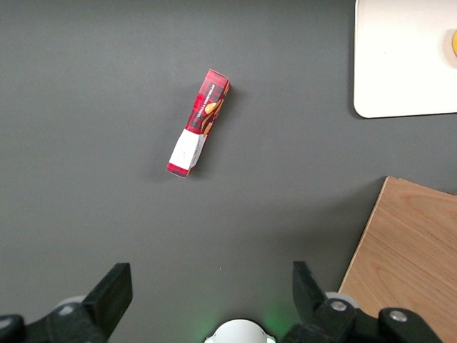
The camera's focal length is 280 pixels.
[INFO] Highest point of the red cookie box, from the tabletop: 4.2in
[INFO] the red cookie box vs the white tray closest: the red cookie box
